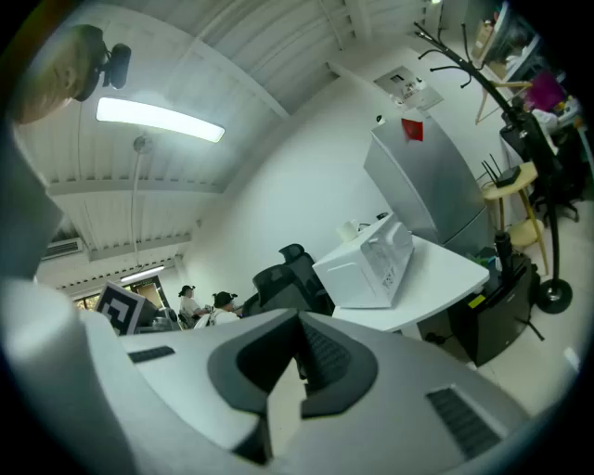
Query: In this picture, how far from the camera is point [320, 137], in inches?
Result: 57.8 in.
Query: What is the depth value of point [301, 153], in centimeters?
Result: 161.7 cm.
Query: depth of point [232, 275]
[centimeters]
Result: 259.5 cm.
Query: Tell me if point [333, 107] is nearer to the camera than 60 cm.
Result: No.
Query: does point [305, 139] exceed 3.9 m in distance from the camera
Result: No.
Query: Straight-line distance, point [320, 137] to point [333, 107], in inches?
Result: 17.3 in.
